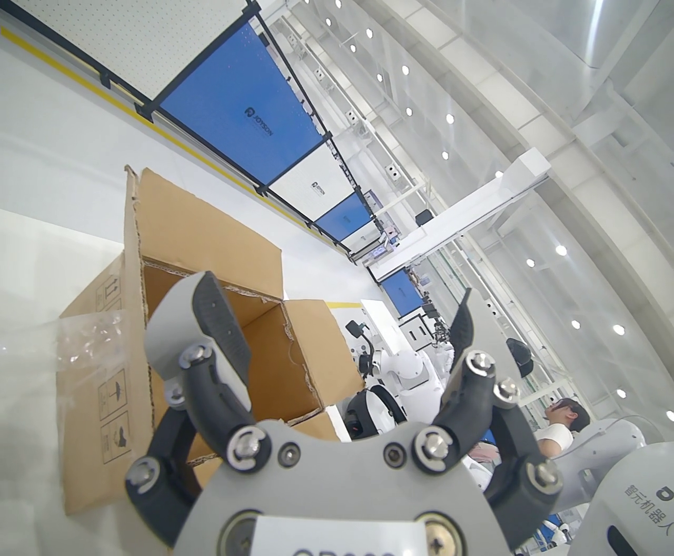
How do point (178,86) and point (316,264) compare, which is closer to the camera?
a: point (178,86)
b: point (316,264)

a

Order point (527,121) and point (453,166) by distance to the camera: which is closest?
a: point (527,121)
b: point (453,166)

a

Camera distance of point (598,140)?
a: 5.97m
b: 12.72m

a

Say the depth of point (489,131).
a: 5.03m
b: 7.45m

b

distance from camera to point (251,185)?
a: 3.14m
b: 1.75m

a

